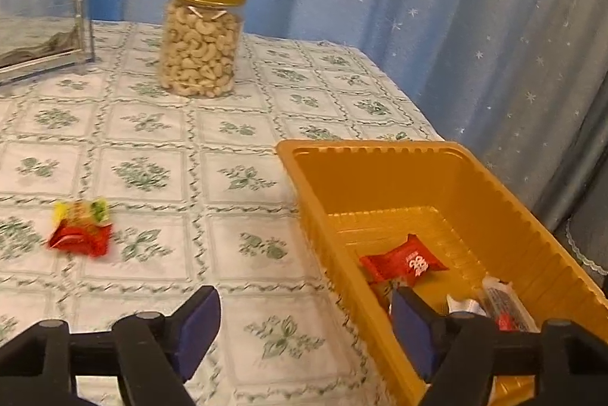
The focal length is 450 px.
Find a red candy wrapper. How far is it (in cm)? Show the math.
Location: (406, 263)
Opposite edges: (395, 248), (413, 285)
Size in the image = √((413 - 395)² + (285 - 248)²) = 41 px
True size ≈ 3.3 cm
Distance from the camera = focal length · true size / size in the image = 450 · 3.3 / 41 = 36.2 cm
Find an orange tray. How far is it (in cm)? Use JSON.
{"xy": [363, 195], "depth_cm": 41.4}
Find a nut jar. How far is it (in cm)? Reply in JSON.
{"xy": [204, 9], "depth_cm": 47.3}
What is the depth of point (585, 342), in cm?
7.9
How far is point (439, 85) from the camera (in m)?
1.021
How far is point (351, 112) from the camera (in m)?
0.589
